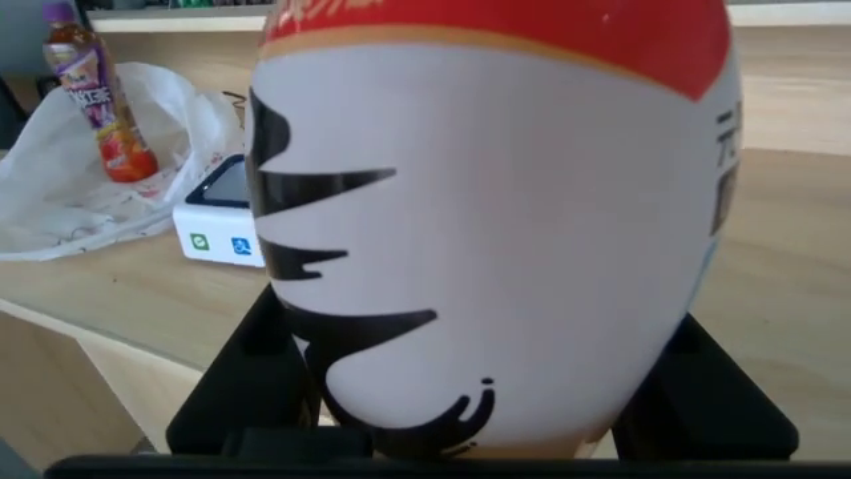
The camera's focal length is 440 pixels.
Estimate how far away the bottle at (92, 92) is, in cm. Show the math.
True size ≈ 5.6 cm
Opposite edges: (75, 102), (118, 79)
Size in pixels = sqrt((118 - 75)^2 + (102 - 79)^2) = 49 px
Distance = focal length * true size / size in pixels = 440 * 5.6 / 49 = 50.3 cm
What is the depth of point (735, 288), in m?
0.349
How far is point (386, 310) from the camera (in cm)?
6.1
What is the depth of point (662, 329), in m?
0.068
